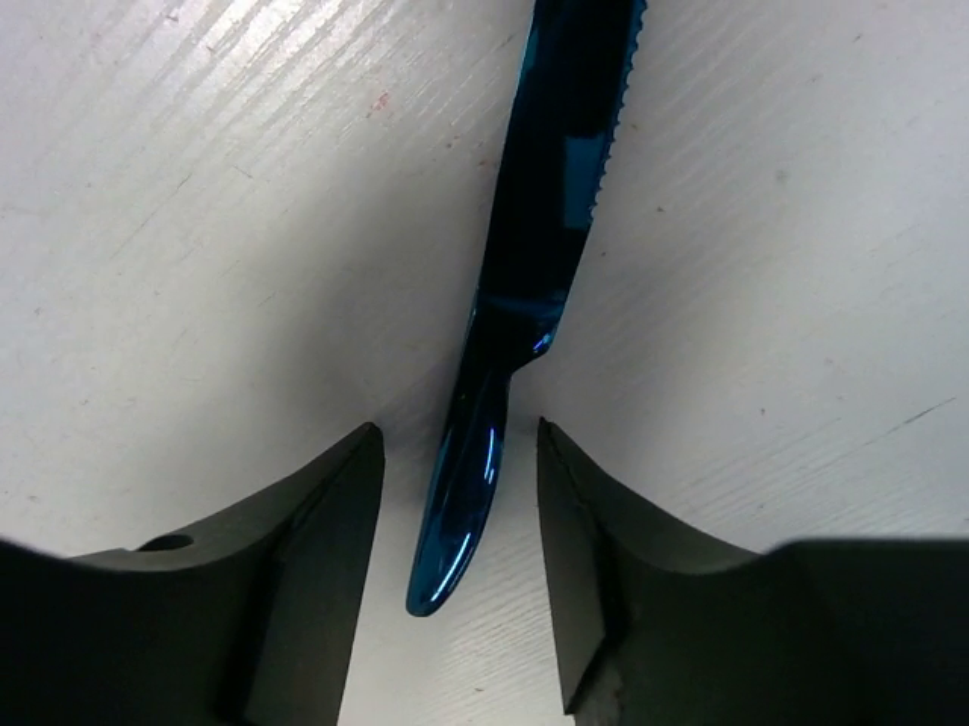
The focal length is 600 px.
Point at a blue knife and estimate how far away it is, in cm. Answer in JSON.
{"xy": [580, 49], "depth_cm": 9.9}
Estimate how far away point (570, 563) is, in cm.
9.9
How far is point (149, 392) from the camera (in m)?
0.139
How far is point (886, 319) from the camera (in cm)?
13.4
